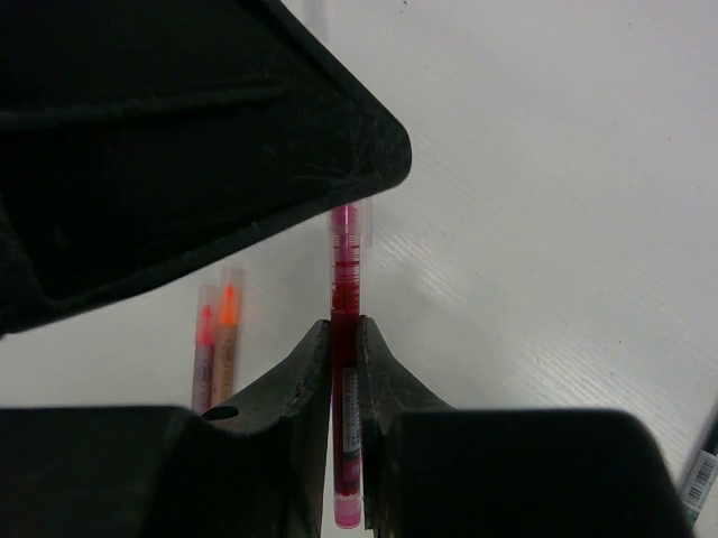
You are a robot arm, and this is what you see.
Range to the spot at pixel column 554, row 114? 0.273 meters
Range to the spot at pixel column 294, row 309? 0.282 meters
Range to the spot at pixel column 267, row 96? 0.080 meters
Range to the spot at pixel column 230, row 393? 0.281 meters
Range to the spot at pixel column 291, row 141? 0.085 meters
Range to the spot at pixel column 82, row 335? 0.304 meters
